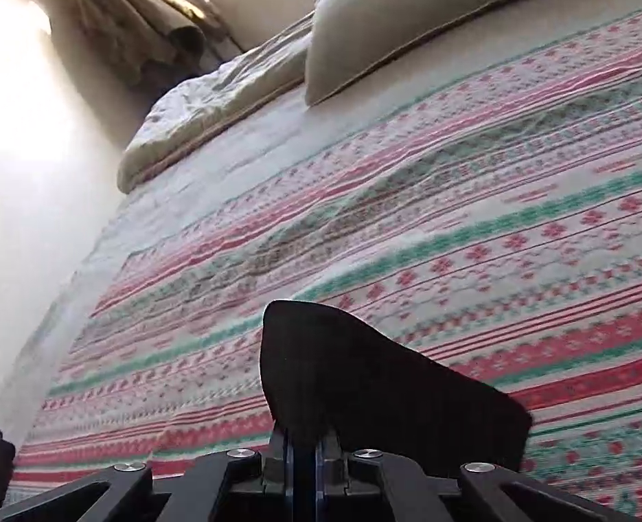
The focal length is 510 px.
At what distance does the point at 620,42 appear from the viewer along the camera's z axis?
1.378 feet

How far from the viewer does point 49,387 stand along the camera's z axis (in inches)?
27.18

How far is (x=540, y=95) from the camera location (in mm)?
444

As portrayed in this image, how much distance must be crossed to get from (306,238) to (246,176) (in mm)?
327

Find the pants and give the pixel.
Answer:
(362,381)

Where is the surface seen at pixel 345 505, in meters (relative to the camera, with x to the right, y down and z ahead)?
(0.004, 0.043, 0.083)

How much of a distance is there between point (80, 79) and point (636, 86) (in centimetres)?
235.3

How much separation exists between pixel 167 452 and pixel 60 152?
6.208 feet

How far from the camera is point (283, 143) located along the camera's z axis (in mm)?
803

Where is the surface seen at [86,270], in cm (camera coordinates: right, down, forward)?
(-51.1, 1.3, 103.4)

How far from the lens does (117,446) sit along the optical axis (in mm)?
452

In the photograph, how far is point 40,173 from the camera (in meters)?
1.79

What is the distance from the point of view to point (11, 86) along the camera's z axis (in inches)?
69.89

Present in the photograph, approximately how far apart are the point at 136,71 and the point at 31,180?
76.1 cm

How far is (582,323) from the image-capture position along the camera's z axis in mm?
247

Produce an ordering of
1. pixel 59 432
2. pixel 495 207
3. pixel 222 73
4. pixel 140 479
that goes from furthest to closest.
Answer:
pixel 222 73 → pixel 59 432 → pixel 495 207 → pixel 140 479

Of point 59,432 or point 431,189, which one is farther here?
point 59,432

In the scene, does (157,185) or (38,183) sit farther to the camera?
(38,183)
